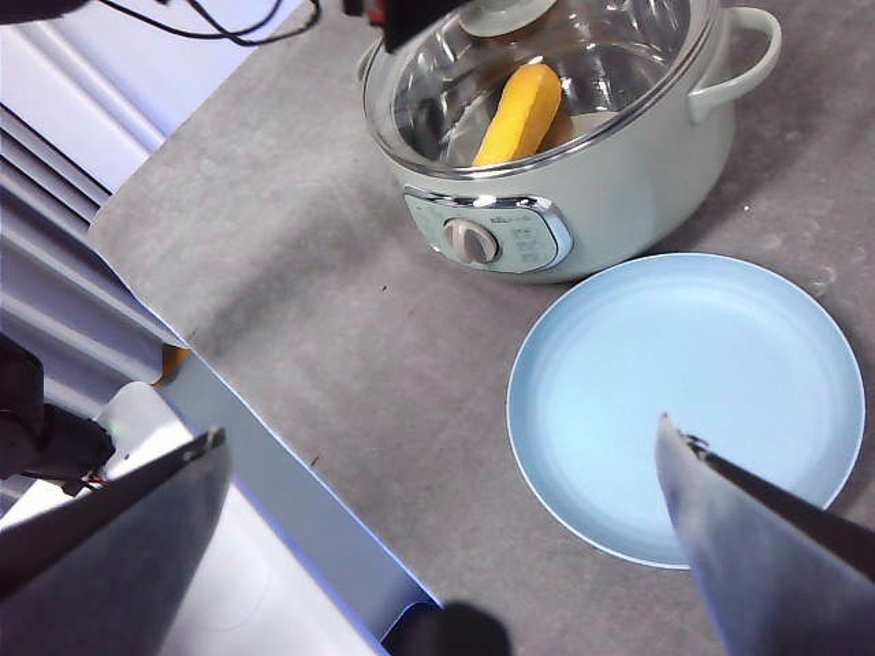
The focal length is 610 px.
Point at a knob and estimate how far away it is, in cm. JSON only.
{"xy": [475, 245], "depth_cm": 41.2}
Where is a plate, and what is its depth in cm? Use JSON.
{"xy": [708, 340], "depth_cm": 39.8}
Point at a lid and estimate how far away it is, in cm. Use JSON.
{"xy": [615, 51], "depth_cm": 47.4}
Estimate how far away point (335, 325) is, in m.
0.54
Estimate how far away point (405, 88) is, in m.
0.48
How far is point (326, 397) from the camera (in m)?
0.50
